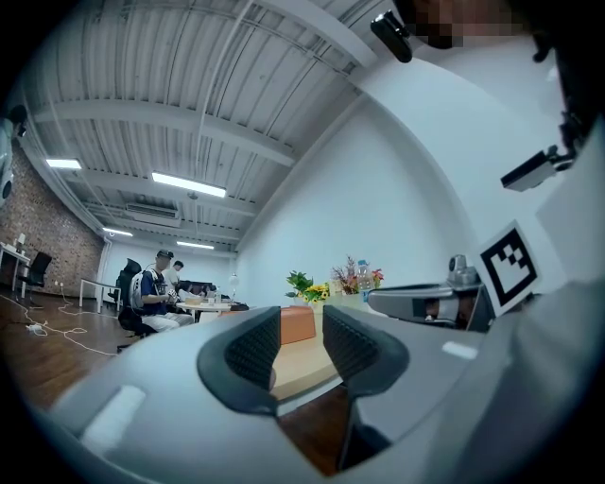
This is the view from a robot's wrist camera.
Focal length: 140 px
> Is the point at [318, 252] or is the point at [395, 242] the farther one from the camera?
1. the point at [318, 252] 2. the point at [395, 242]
1. the point at [318, 252]
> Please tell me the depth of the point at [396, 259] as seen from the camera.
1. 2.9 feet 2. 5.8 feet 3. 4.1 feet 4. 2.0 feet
1. 2.9 feet
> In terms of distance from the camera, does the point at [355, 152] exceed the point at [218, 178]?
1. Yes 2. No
2. No
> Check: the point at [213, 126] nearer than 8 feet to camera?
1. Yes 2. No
1. Yes
